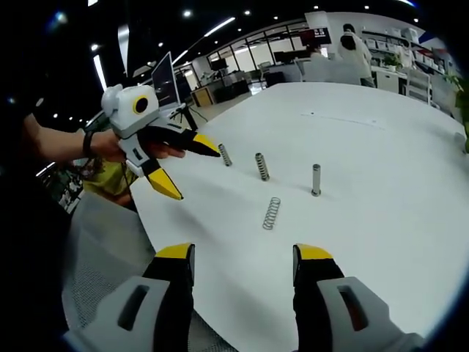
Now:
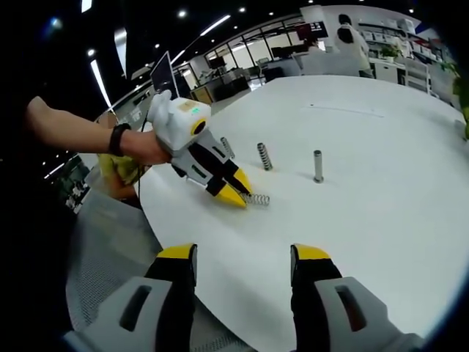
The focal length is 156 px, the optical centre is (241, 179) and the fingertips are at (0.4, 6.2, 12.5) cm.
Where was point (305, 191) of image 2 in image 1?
[303, 203]
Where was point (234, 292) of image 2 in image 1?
[230, 294]
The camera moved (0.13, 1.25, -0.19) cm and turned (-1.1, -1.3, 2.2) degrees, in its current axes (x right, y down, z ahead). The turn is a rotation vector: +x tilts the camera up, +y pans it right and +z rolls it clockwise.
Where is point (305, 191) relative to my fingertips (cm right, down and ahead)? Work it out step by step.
Match in image 1: (303, 203)
Lens distortion: small
Without the rotation = (303, 203) rotated by (1.1, 1.3, -2.2) degrees = (308, 198)
Shift in y = 198 - 191 = 7 px, too small to triangulate
Depth ≈ 23.5 cm
Right of the camera ≈ 10.4 cm
Down from the camera ≈ 1.9 cm
Offset = (right, down, depth) - fingertips = (10.4, 1.9, 23.5) - (0.4, 6.2, 12.5) = (10.0, -4.3, 11.0) cm
Between the fingers? no
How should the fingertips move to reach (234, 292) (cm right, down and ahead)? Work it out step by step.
Match in image 1: (230, 294)
Lens distortion: too large to triangulate
Depth ≈ 16.2 cm
Right of the camera ≈ -0.9 cm
Down from the camera ≈ 14.5 cm
Offset = (right, down, depth) - fingertips = (-0.9, 14.5, 16.2) - (0.4, 6.2, 12.5) = (-1.3, 8.3, 3.7) cm
Between the fingers? no
